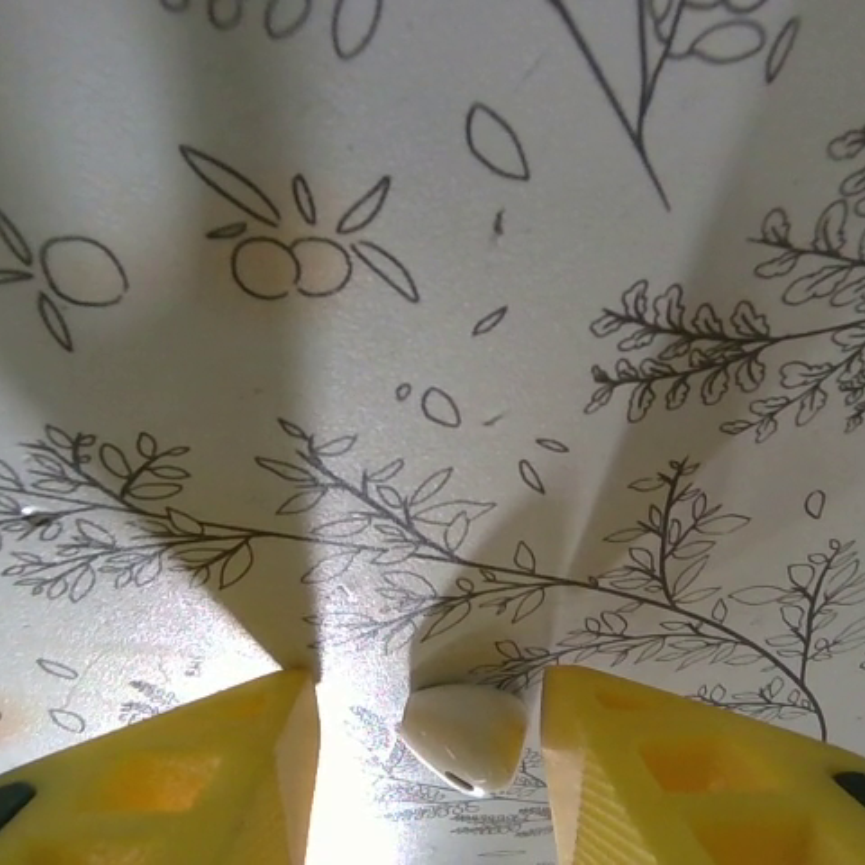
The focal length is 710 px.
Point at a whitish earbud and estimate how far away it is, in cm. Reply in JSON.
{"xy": [464, 730], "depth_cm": 9.1}
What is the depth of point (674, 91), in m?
0.048
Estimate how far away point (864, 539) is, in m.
0.090
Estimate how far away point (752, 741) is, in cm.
6.8
